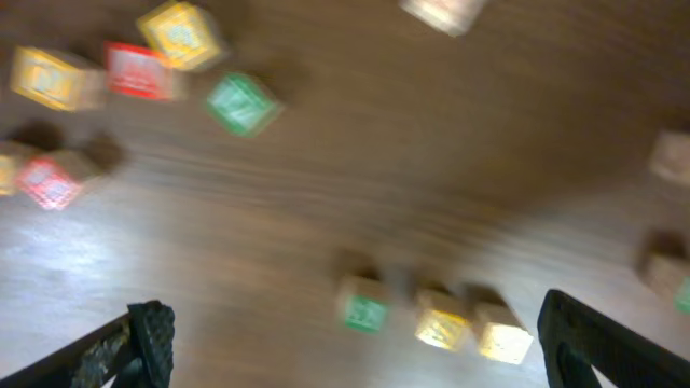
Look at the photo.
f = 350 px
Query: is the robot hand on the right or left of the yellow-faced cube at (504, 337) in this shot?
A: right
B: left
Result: B
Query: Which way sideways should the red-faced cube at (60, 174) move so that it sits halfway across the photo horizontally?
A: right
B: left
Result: A
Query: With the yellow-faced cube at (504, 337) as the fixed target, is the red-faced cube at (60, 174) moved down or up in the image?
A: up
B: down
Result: B
